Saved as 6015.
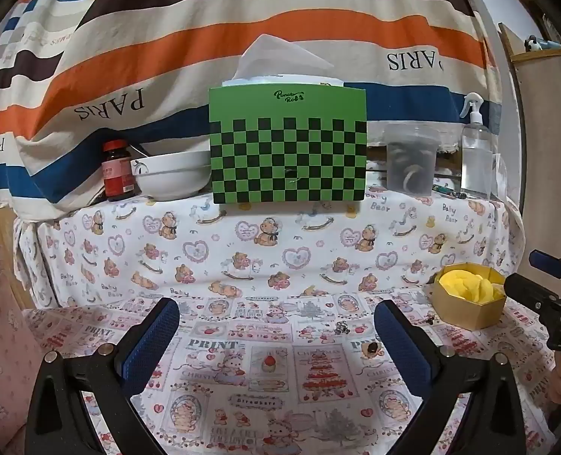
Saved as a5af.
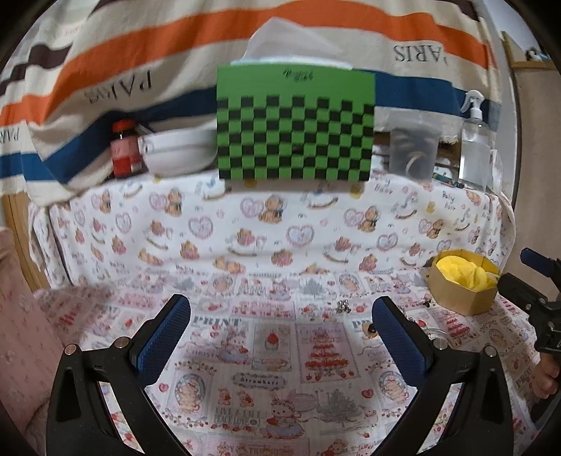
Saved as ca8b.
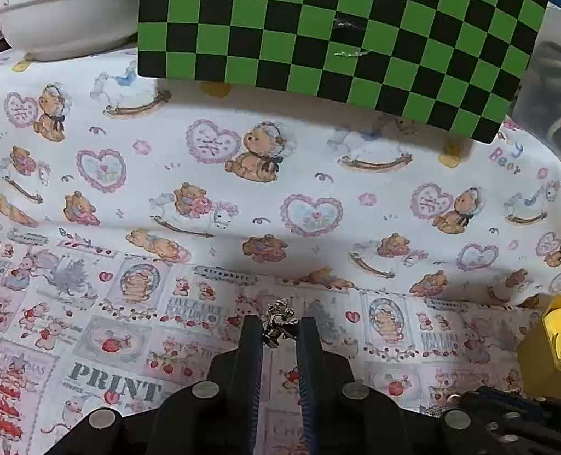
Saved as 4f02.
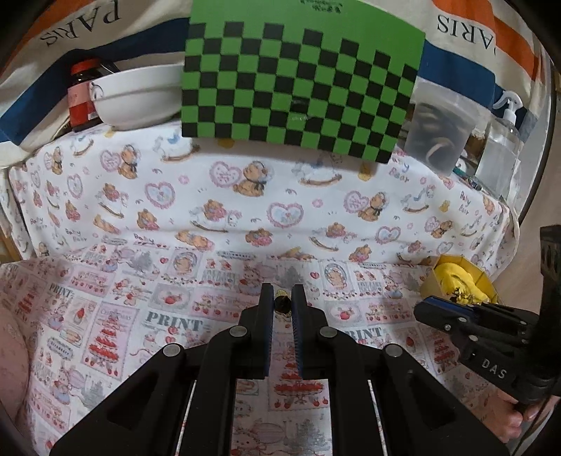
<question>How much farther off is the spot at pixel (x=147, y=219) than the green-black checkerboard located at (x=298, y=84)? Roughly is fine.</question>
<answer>Approximately 89 millimeters.</answer>
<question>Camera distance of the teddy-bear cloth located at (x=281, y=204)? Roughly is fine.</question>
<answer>Approximately 208 millimeters.</answer>
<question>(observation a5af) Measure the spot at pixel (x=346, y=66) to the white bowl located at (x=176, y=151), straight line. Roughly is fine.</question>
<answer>Approximately 234 millimeters.</answer>
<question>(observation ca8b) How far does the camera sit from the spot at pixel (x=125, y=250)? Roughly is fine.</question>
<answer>Approximately 225 millimeters.</answer>
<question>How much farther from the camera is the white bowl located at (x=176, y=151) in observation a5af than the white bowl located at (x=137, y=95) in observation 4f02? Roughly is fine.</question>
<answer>99 millimeters.</answer>
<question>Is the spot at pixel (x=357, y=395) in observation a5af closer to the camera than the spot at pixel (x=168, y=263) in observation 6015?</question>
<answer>Yes.</answer>
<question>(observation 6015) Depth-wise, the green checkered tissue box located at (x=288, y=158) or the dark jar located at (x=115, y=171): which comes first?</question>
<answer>The green checkered tissue box.</answer>
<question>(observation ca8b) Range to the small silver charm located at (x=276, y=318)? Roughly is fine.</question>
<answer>Approximately 135 millimeters.</answer>
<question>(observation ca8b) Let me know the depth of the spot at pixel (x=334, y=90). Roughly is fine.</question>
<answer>Approximately 132 millimeters.</answer>
